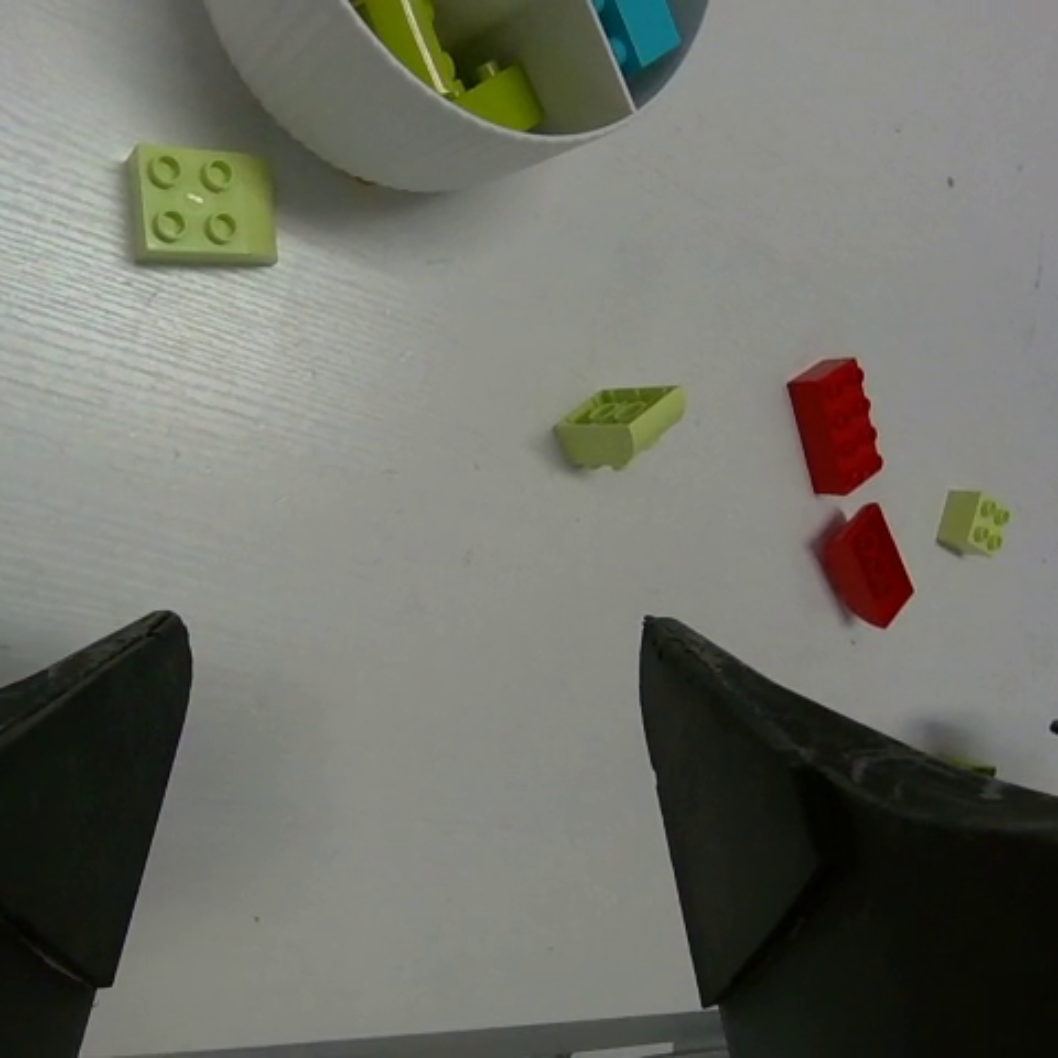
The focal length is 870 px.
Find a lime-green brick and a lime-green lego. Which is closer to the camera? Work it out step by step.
Lime-green brick: pixel (975, 519), depth ~ 50.5 cm
Lime-green lego: pixel (201, 203), depth ~ 26.9 cm
Comparison: 26.9 < 50.5
Answer: lime-green lego
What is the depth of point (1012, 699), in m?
0.583
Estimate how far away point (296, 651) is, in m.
0.322
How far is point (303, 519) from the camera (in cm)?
31.8
